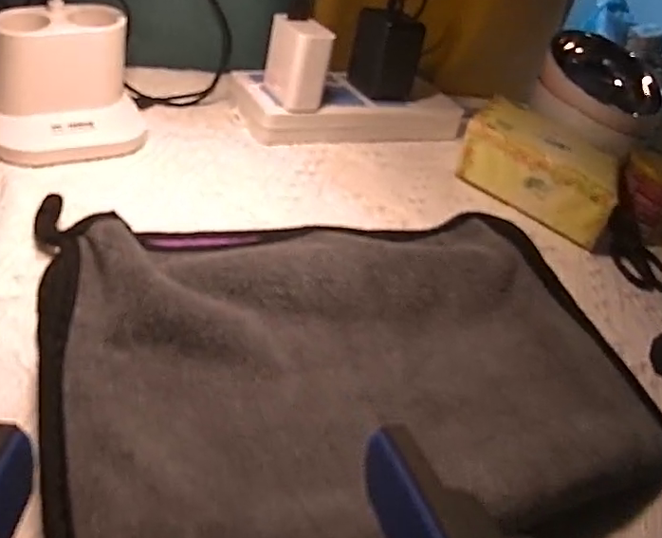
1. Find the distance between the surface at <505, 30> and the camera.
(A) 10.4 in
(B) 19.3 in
(B)
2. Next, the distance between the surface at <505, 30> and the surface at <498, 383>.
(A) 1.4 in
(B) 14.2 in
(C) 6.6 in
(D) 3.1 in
(B)
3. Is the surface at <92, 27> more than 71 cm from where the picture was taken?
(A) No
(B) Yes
(A)
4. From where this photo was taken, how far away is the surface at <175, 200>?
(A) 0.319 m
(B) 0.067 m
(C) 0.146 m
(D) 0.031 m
(A)
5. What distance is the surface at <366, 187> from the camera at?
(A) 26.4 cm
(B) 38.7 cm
(B)
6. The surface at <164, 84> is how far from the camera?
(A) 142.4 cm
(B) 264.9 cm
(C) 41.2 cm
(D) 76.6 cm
(C)
